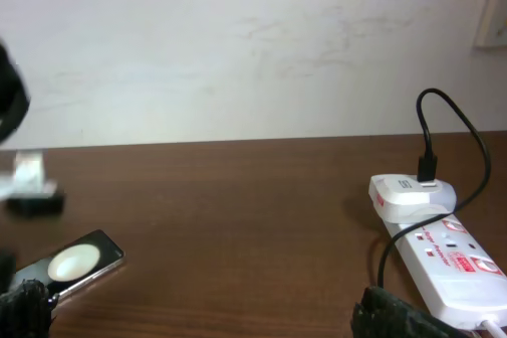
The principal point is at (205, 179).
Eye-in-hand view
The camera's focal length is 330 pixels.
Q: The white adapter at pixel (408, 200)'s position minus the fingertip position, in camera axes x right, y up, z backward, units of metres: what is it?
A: 0.198, 0.015, -0.222
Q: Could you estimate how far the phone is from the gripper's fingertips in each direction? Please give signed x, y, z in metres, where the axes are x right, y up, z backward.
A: -0.132, -0.054, -0.265
